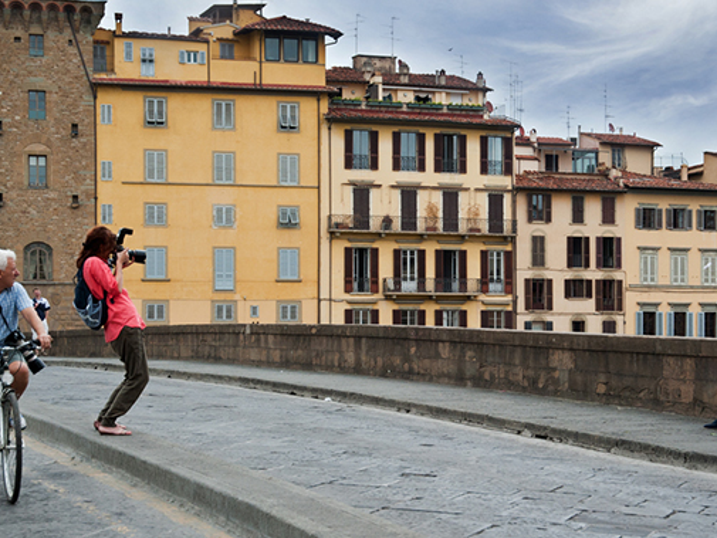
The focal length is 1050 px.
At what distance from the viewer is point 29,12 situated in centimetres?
5381

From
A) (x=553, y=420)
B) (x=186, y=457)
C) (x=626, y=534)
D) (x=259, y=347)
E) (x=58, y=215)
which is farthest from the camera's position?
(x=58, y=215)

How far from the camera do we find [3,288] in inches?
283

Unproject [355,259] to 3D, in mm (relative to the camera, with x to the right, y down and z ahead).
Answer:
(-137, -521, 55615)

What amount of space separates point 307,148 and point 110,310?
155ft

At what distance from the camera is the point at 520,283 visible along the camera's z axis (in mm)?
58034

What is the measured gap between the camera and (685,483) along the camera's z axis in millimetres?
7307

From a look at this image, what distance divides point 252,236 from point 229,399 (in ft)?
134

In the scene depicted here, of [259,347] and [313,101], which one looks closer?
[259,347]

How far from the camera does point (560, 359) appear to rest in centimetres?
1312

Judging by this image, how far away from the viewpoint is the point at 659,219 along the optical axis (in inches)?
2378

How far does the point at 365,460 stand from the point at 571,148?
60714mm

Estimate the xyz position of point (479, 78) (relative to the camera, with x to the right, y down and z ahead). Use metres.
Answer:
(7.85, -12.36, 68.40)

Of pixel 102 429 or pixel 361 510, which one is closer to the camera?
pixel 361 510

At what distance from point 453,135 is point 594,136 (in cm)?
1483

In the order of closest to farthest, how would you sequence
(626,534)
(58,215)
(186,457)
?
(626,534)
(186,457)
(58,215)

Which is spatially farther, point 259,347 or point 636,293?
point 636,293

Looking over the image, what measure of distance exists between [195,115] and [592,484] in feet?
162

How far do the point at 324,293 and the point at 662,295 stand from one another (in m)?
20.0

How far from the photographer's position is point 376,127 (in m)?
55.8

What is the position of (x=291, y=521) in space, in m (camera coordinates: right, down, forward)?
(-0.35, 1.33, 5.52)

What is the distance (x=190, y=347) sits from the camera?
2770 centimetres

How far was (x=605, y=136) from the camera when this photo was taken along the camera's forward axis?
66254 millimetres
